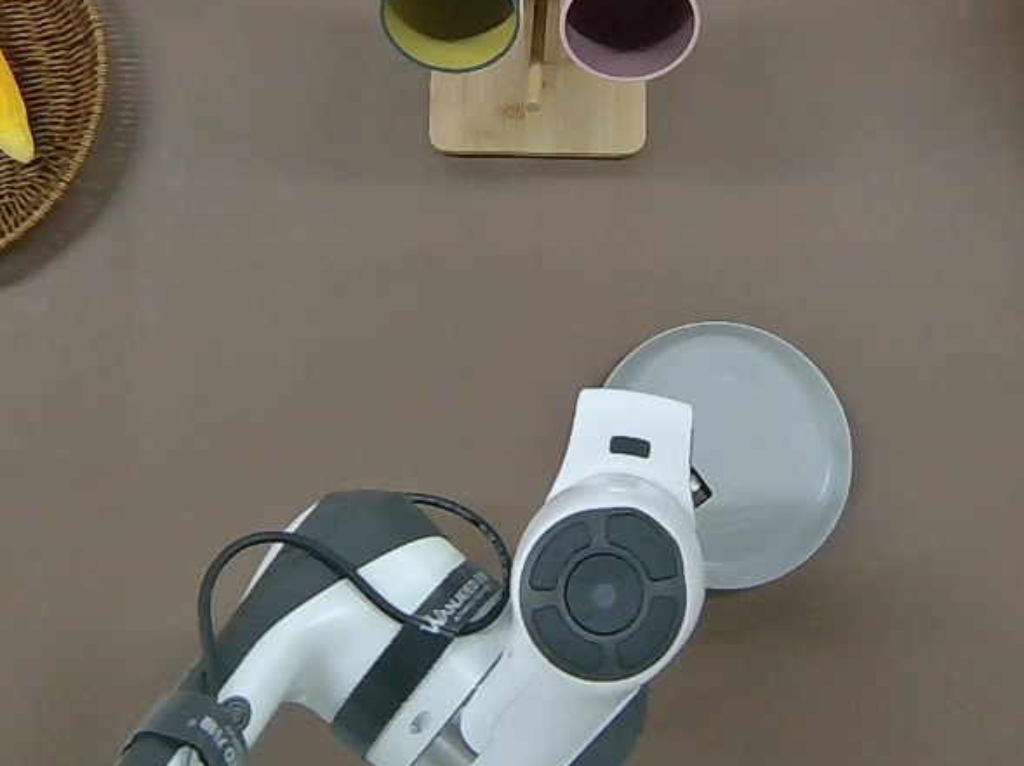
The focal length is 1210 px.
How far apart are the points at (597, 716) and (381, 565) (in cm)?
11.3
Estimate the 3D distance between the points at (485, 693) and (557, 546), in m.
0.073
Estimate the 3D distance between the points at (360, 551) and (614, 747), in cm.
13.9
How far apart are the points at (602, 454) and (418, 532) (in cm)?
12.3
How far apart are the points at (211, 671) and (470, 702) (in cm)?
10.7
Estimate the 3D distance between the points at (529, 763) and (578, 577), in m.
0.086
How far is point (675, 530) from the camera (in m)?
0.511
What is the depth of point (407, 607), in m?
0.525
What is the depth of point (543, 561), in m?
0.490
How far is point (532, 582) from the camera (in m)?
0.488
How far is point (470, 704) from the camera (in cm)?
51.1
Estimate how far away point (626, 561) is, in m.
0.490
